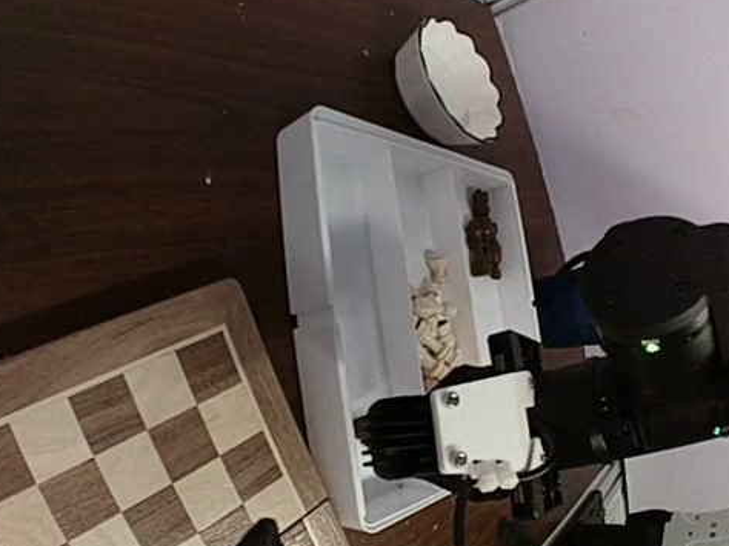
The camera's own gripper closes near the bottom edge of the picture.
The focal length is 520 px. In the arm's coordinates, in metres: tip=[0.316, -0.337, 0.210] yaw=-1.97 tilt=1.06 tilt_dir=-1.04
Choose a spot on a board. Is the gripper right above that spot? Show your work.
Board: at (68, 485)
Going straight down, the gripper lands at: (115, 477)
Offset right in the picture ≈ -0.023 m
Offset up in the picture ≈ -0.007 m
Picture right, in the arm's axes = (cos(yaw), sin(yaw)) = (cos(-1.97), sin(-1.97)) = (-0.389, -0.921)
Picture up, in the arm's axes = (-sin(yaw), cos(yaw)) = (0.921, -0.389)
Move = offset right × picture right + offset up × picture up = -0.023 × (-0.389, -0.921) + (-0.007) × (0.921, -0.389) = (0.002, 0.024) m
Target = tip + move = (0.316, -0.337) + (0.002, 0.024) = (0.318, -0.313) m
Distance to move = √(0.002² + 0.024²) = 0.024 m
Lined up (within 0.02 m)? 0.024 ≥ 0.02, so no
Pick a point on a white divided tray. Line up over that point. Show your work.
White divided tray: at (376, 199)
Going straight down, the gripper lands at: (115, 477)
Offset right in the picture ≈ 0.172 m
Offset up in the picture ≈ 0.207 m
Picture right, in the arm's axes = (cos(yaw), sin(yaw)) = (cos(-1.97), sin(-1.97)) = (-0.389, -0.921)
Picture up, in the arm's axes = (-sin(yaw), cos(yaw)) = (0.921, -0.389)
Move = offset right × picture right + offset up × picture up = 0.172 × (-0.389, -0.921) + 0.207 × (0.921, -0.389) = (0.124, -0.239) m
Target = tip + move = (0.316, -0.337) + (0.124, -0.239) = (0.440, -0.576) m
Distance to move = √(0.124² + (-0.239)²) = 0.269 m
Already lined up (within 0.02 m)? 0.269 ≥ 0.02, so no
